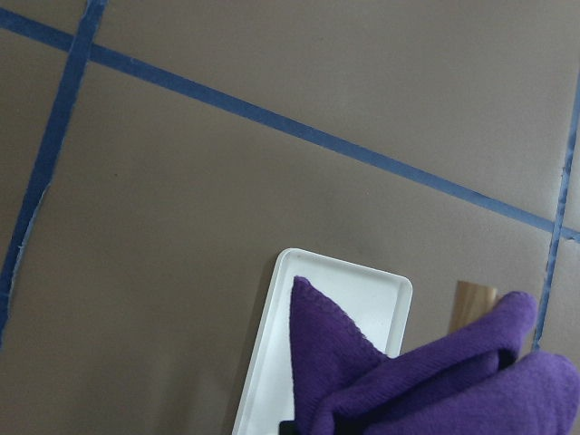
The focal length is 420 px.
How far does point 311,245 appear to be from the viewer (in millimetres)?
283

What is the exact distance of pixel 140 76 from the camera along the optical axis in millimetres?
240

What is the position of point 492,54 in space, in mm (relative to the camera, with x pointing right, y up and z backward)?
(167, 137, -348)

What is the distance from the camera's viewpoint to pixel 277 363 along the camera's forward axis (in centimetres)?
27.3

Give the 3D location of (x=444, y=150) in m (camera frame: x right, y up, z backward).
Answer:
(0.120, 0.054, -0.329)

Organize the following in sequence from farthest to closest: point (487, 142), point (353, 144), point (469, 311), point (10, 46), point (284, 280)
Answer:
1. point (487, 142)
2. point (353, 144)
3. point (284, 280)
4. point (10, 46)
5. point (469, 311)

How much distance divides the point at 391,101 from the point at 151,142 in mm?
172

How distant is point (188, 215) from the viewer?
0.251 metres

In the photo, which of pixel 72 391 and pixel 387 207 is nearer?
pixel 72 391

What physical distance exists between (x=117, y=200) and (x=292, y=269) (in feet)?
0.376

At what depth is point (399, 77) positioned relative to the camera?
12.24 inches

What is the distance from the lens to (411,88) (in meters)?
0.316

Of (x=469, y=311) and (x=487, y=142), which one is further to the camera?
(x=487, y=142)

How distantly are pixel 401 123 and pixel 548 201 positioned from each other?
17.1 centimetres

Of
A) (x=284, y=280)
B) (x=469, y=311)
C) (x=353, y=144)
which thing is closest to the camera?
(x=469, y=311)

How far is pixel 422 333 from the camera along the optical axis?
321 mm

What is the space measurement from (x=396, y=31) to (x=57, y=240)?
0.872 ft

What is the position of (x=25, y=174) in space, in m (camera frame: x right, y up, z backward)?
(-0.137, 0.024, -0.218)

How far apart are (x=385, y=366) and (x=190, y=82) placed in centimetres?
19.1

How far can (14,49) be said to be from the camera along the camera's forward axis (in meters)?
0.216

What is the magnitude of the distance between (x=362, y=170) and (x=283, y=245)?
79 mm

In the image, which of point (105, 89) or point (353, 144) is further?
point (353, 144)

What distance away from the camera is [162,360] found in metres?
0.246
